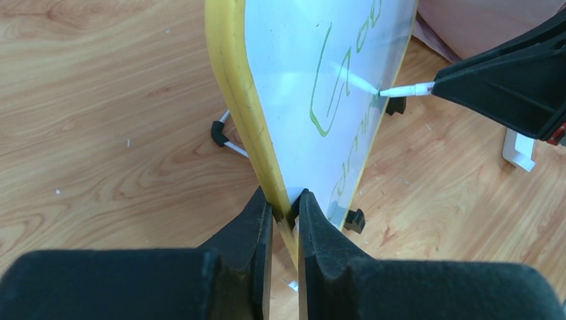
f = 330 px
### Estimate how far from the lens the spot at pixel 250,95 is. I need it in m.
Around 0.079 m.

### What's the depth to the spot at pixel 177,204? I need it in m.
Around 0.284 m.

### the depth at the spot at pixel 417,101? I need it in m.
Around 0.426 m.

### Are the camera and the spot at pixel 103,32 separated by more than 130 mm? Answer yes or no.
Yes.

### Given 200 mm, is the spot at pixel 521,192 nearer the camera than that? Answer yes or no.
No.

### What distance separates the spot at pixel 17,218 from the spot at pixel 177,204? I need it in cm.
Around 11.2 cm.

